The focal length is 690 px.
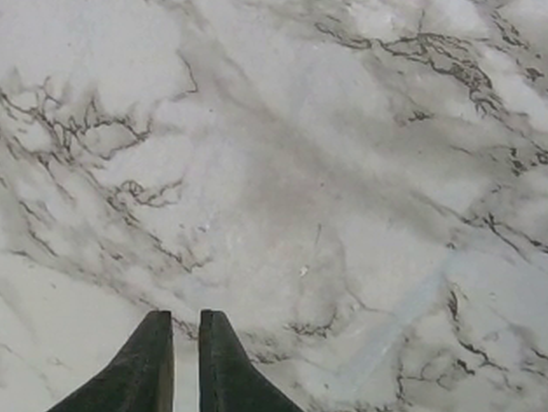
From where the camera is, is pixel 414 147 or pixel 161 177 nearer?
pixel 414 147

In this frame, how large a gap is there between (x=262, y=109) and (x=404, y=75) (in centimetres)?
5.1

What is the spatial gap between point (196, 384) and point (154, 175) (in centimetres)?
8.5

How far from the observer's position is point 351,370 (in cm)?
24.7

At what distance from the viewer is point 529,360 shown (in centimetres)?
22.7

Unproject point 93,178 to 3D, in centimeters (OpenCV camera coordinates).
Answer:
(-7.5, -1.1, 28.0)

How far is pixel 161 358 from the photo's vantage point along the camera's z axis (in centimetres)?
11.5

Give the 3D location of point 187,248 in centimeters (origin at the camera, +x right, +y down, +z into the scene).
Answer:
(-3.4, 1.7, 26.7)

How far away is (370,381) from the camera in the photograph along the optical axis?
24.5 centimetres

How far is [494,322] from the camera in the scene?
9.04 inches

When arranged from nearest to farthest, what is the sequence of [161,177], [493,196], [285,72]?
1. [493,196]
2. [285,72]
3. [161,177]

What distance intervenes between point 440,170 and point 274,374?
3.79 inches

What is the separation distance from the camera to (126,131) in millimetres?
273

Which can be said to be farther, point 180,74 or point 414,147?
point 180,74

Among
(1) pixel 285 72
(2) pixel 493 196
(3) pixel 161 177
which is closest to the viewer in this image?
(2) pixel 493 196

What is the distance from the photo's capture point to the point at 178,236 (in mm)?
268

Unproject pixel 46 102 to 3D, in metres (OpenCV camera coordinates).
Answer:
(-0.097, -0.044, 0.285)

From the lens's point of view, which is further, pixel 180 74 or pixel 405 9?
pixel 180 74

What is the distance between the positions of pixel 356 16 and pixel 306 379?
0.13m

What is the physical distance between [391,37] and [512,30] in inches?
1.47

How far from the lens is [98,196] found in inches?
11.00

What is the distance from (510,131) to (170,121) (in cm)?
12.2

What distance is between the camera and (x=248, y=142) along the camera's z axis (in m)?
0.26
